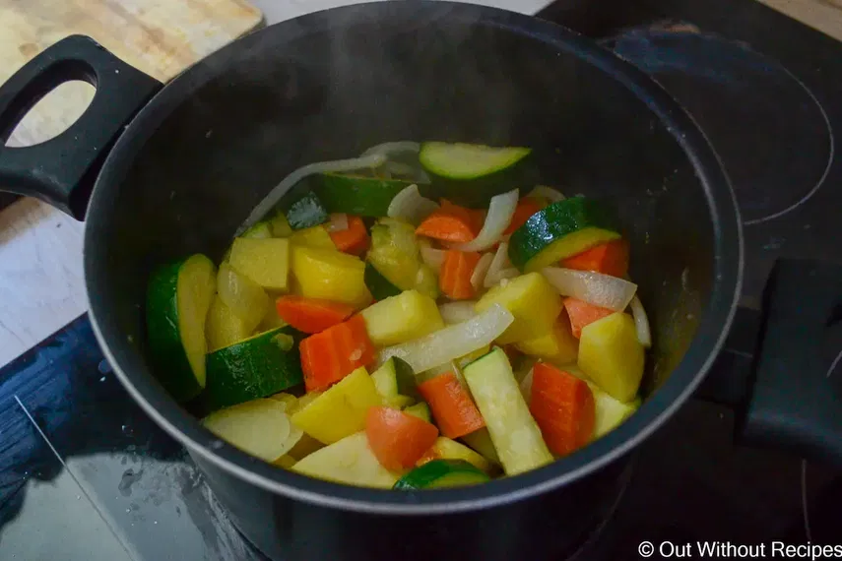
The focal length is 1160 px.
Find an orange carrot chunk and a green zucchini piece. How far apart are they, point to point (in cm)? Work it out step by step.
Orange carrot chunk: at (561, 408), depth ≈ 37.0 cm
Green zucchini piece: at (179, 323), depth ≈ 36.9 cm
Difference across the image ≈ 12.5 cm
Depth difference = 37.0 - 36.9 = 0.1 cm
Straight-line distance = √(difference across the image² + depth difference²) = √(12.5² + 0.1²) = 12.5 cm
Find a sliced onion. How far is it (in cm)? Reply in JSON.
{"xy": [301, 175], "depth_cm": 44.1}
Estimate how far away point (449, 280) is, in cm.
42.1
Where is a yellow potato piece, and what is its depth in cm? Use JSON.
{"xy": [348, 464], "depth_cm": 35.3}
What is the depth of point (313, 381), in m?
0.389
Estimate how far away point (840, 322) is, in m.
0.357
